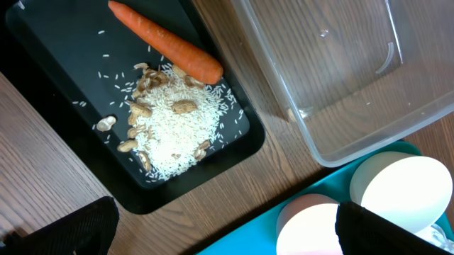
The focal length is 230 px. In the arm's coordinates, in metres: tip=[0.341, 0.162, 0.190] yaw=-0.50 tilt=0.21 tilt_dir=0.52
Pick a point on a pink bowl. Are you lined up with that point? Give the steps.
Pink bowl: at (308, 227)
Where the gripper would land: (209, 112)
Error right in the picture ≈ 0.122 m
Error up in the picture ≈ -0.140 m
Picture right, in the arm's axes = (cos(yaw), sin(yaw)) = (cos(-0.50), sin(-0.50)) = (0.878, -0.479)
Picture up, in the arm's axes = (-sin(yaw), cos(yaw)) = (0.479, 0.878)
Move = error right × picture right + error up × picture up = 0.122 × (0.878, -0.479) + (-0.140) × (0.479, 0.878) = (0.040, -0.181) m
Goal = tip + move = (0.341, 0.162) + (0.040, -0.181) = (0.381, -0.019) m
Distance to move = √(0.040² + (-0.181)²) = 0.185 m
Lined up (within 0.02 m)? 0.185 ≥ 0.02, so no
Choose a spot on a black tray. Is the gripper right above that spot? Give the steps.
Black tray: at (57, 78)
Where the gripper would land: (209, 112)
Error right in the picture ≈ -0.169 m
Error up in the picture ≈ 0.040 m
Picture right, in the arm's axes = (cos(yaw), sin(yaw)) = (cos(-0.50), sin(-0.50)) = (0.878, -0.479)
Picture up, in the arm's axes = (-sin(yaw), cos(yaw)) = (0.479, 0.878)
Move = error right × picture right + error up × picture up = -0.169 × (0.878, -0.479) + 0.040 × (0.479, 0.878) = (-0.129, 0.116) m
Goal = tip + move = (0.341, 0.162) + (-0.129, 0.116) = (0.212, 0.278) m
Distance to move = √((-0.129)² + 0.116²) = 0.173 m
Lined up (within 0.02 m)? 0.173 ≥ 0.02, so no
